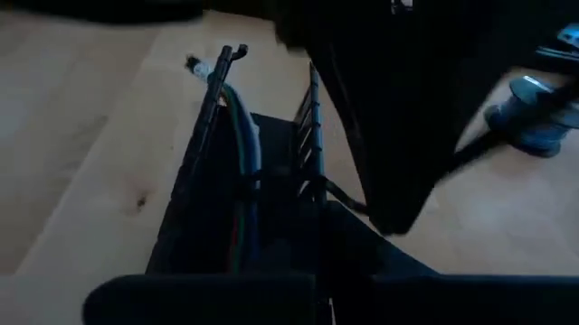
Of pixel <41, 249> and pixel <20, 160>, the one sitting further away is pixel <20, 160>.
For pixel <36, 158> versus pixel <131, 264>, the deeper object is pixel <36, 158>.
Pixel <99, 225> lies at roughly 14.0 cm from the camera.
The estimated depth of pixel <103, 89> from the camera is 20.1 cm.
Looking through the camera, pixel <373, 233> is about 7.8 cm away.
